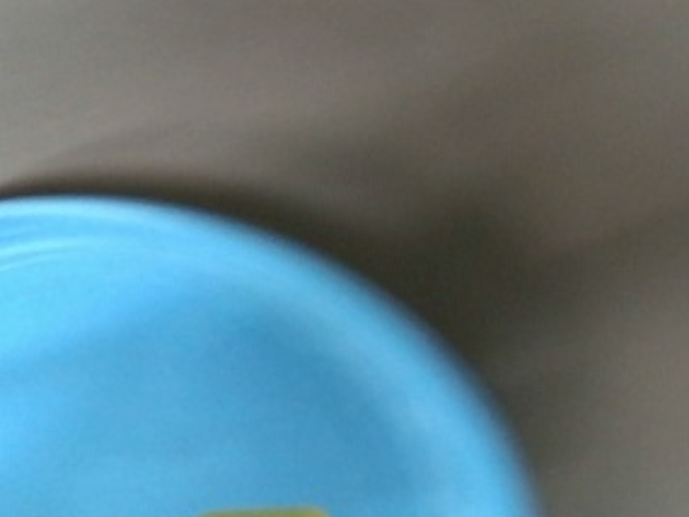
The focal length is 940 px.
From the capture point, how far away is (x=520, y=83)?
19.4cm

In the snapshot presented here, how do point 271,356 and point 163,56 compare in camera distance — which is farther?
point 271,356

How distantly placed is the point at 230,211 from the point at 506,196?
0.197 ft

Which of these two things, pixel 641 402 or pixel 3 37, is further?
pixel 641 402

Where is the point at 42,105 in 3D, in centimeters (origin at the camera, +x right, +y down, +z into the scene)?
(-6.4, -3.3, 19.6)

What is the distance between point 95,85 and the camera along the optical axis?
0.638 ft

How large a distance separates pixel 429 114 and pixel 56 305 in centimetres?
9.2

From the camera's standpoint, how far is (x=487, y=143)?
19.9 centimetres

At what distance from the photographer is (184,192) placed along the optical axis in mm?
204

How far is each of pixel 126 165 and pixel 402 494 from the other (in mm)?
100

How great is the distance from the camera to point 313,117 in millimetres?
197

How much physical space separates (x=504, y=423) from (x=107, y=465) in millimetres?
96

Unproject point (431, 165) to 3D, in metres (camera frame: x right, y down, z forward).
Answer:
(0.018, -0.020, 0.201)

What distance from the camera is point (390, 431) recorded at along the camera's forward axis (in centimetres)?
21.7

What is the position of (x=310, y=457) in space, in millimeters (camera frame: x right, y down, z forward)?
(-8, 47, 224)

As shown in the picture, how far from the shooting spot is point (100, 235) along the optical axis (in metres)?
0.192

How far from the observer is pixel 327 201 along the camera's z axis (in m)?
0.204

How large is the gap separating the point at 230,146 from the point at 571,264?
79mm

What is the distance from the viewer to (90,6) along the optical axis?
0.188 metres

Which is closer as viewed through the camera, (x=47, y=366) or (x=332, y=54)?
(x=332, y=54)

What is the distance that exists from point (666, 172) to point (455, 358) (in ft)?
0.204
